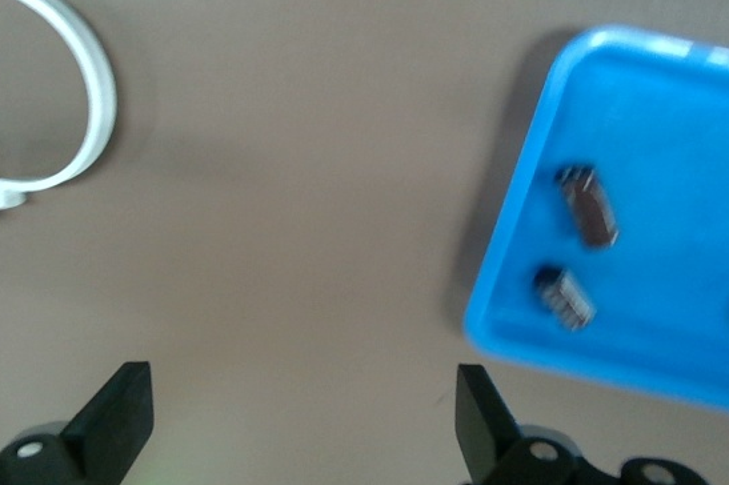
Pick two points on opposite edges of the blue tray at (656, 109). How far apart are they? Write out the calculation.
Real size ≈ 27.0 cm
Opposite edges: (608, 381), (684, 40)
Size in pixels = sqrt((684 - 608)^2 + (381 - 40)^2) = 349 px
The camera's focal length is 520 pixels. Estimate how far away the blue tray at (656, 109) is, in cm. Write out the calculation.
Distance = focal length * real size / size in pixels = 520 * 27.0 / 349 = 40.2 cm
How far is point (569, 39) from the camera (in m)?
0.37
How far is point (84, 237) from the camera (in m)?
0.45
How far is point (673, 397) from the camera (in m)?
0.46
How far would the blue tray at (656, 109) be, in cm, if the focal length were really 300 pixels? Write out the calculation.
Distance = focal length * real size / size in pixels = 300 * 27.0 / 349 = 23.2 cm
